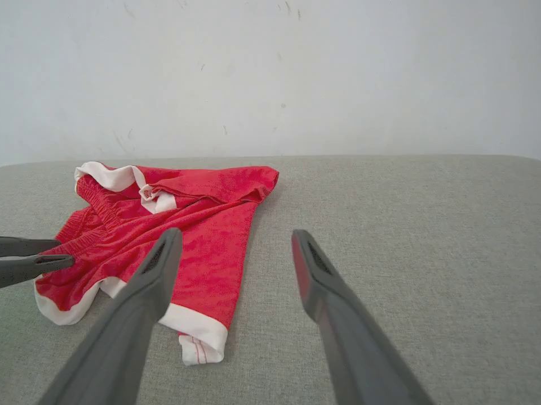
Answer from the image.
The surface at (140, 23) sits 47.4 cm from the camera.
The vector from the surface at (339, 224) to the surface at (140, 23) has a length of 49.3 cm.
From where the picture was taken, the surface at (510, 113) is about 56.2 cm away.
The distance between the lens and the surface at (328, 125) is 58.9 cm.
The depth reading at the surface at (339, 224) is 31.9 cm.
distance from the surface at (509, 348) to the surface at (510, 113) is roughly 52.4 cm
